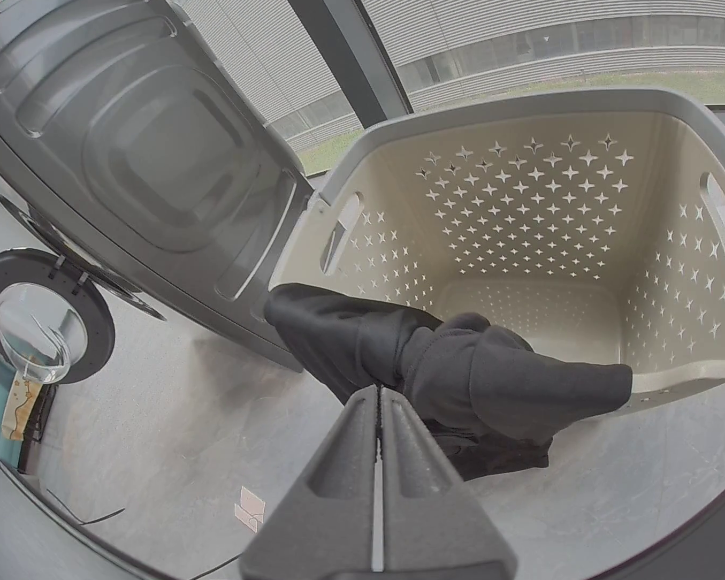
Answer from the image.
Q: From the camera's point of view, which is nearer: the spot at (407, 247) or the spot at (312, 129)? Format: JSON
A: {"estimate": "spot at (407, 247)"}
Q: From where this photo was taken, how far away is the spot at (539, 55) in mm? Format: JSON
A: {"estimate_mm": 403}
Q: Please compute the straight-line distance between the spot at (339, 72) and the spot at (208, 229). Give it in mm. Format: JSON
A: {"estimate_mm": 411}
